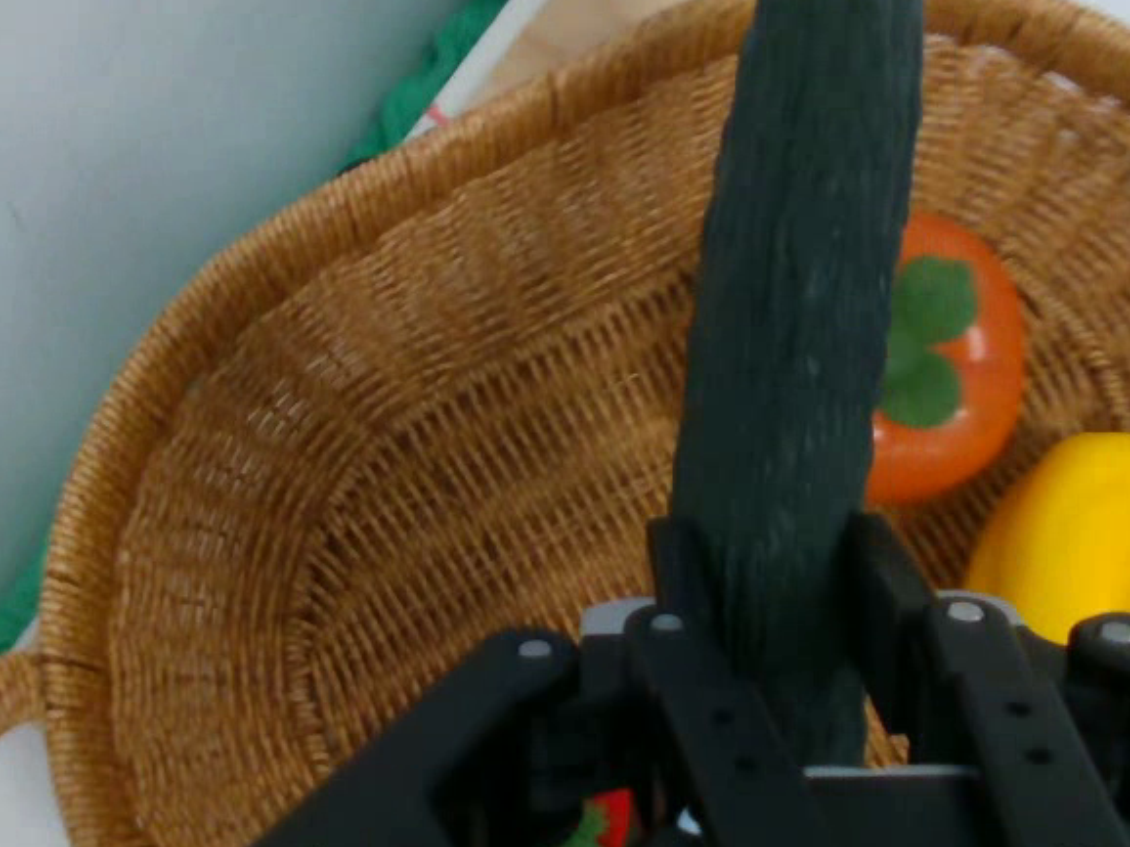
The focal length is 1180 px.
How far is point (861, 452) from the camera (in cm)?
18.5
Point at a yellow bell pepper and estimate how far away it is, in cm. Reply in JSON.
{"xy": [1097, 534], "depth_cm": 29.7}
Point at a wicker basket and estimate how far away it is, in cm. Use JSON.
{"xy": [386, 443], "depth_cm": 38.1}
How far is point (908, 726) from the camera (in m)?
0.16
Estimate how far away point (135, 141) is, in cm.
46.1
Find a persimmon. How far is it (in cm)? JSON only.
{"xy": [951, 403], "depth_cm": 31.2}
